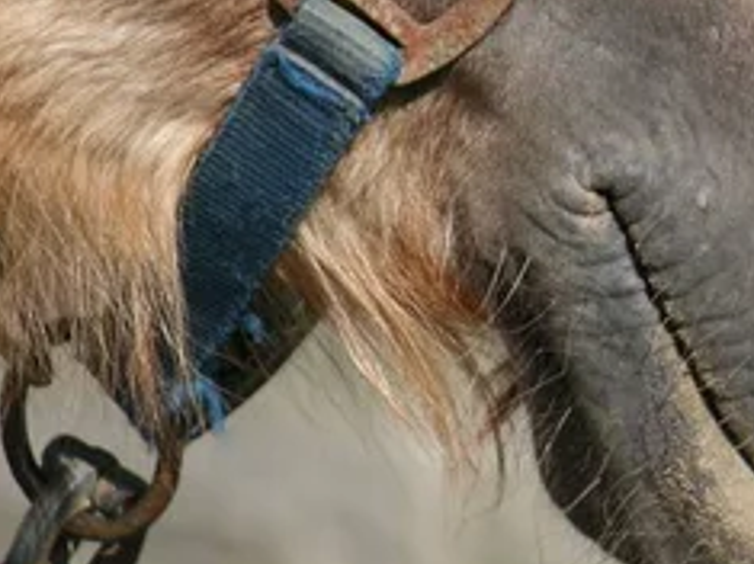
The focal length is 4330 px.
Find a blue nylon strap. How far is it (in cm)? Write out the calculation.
Pixel: (267, 190)
Edge pixels: (174, 427), (341, 8)
Span in pixels = √((341 - 174)² + (427 - 8)²) = 451 px
Physical span ≈ 9.2 cm
Distance = focal length · physical span / span in pixels = 4330 · 9.2 / 451 = 88.3 cm
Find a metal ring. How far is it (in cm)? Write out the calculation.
Pixel: (107, 495)
Edge pixels: (1, 414), (158, 520)
Span in pixels = √((158 - 1)² + (520 - 414)²) = 189 px
Physical span ≈ 4.0 cm
Distance = focal length · physical span / span in pixels = 4330 · 4.0 / 189 = 91.6 cm
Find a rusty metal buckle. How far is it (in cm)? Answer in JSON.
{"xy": [373, 1], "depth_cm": 85.8}
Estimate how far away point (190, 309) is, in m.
0.901
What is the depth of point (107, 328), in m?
0.926
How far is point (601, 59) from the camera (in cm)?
85.5
